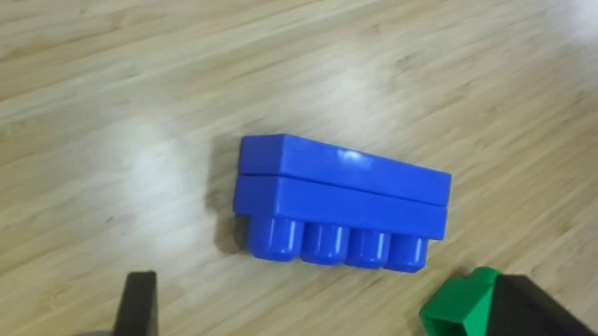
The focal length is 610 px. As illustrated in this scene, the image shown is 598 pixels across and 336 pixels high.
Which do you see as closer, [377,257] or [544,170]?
[377,257]

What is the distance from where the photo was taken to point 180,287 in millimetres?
279

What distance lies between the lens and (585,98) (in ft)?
1.809

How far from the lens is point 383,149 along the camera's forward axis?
38.2 cm

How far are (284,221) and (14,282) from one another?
4.90 inches

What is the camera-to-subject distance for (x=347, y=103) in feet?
1.174

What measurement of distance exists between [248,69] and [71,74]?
9.1cm

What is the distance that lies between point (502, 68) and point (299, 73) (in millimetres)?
195

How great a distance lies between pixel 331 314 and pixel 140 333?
0.247 metres

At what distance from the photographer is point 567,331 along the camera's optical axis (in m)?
0.134

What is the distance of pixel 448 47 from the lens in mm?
422

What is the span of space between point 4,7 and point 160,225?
0.109 meters

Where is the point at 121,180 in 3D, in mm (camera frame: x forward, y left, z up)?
(258, 76, -5)

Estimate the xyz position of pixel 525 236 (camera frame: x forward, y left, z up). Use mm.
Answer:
(498, -172, -54)

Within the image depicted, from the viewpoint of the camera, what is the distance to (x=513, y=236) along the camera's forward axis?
0.487m

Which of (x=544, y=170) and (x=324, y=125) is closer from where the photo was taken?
(x=324, y=125)

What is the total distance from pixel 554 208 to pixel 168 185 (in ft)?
1.196

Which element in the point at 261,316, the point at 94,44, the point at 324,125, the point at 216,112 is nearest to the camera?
the point at 94,44

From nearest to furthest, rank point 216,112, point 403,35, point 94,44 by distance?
point 94,44 → point 216,112 → point 403,35

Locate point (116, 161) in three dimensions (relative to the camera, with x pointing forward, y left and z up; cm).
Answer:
(25.7, 7.8, 0.3)

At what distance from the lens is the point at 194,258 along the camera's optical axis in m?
0.284

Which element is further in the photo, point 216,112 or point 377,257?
point 377,257

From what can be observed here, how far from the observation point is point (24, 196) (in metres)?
0.230
